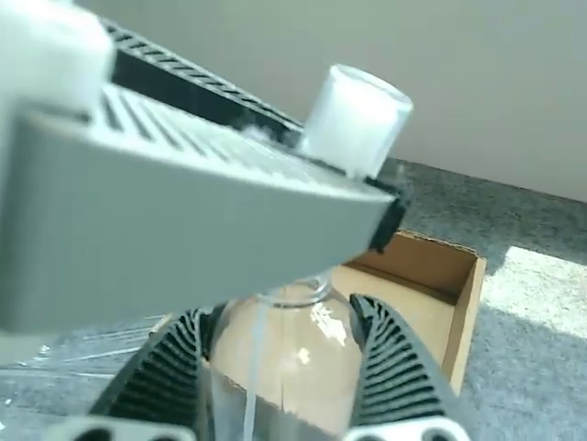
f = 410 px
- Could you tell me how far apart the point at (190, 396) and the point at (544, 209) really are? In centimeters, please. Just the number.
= 41.2
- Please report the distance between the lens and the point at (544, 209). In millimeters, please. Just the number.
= 404
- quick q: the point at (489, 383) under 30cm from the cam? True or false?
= True.
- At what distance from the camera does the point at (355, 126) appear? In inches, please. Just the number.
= 3.2
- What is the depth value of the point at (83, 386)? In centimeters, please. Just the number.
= 23.8
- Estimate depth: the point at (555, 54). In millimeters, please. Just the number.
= 361
